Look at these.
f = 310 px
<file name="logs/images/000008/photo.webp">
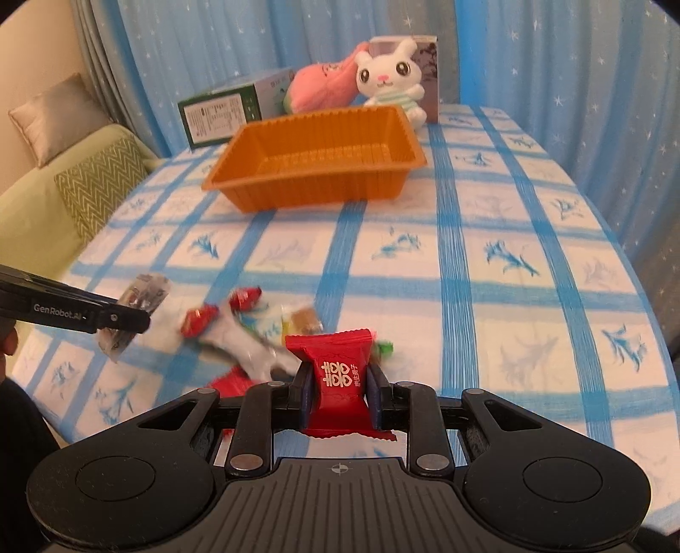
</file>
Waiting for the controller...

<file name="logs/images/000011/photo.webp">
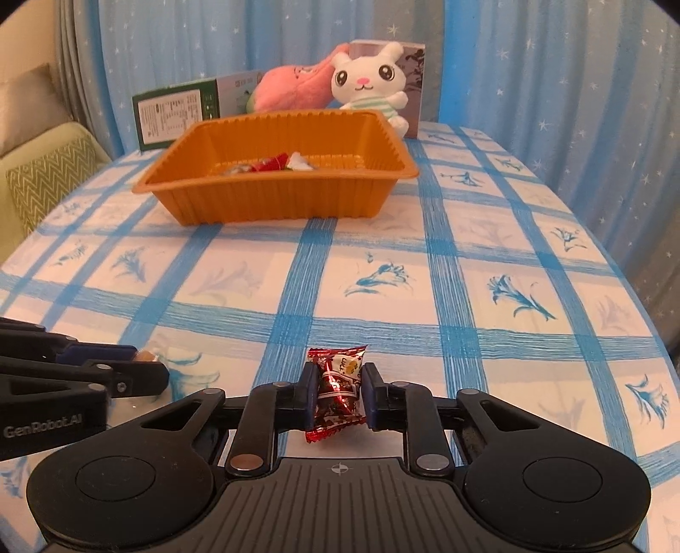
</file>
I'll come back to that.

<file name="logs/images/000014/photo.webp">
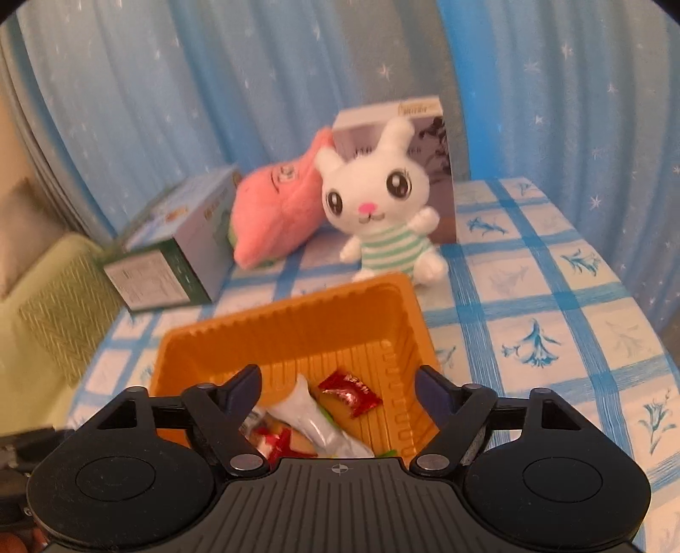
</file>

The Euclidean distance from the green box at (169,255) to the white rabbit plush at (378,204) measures 28.8 cm.
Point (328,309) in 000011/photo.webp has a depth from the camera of 22.6 cm.
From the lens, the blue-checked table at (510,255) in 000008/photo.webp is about 29.8 cm away.
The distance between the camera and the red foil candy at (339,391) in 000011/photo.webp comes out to 13.2 cm.
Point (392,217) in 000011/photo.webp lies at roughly 31.8 cm from the camera.
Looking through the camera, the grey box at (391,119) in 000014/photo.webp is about 30.7 cm away.
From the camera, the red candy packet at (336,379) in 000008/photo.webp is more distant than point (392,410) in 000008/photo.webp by 3.2 cm.
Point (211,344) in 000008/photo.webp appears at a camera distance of 26.9 cm.
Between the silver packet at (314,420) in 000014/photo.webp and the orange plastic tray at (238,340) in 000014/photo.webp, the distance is 12.2 cm.
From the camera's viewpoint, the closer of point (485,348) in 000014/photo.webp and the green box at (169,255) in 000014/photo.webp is point (485,348) in 000014/photo.webp.
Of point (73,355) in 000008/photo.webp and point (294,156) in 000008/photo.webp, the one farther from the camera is point (294,156) in 000008/photo.webp.
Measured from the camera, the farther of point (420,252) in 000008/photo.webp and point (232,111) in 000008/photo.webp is point (232,111) in 000008/photo.webp.
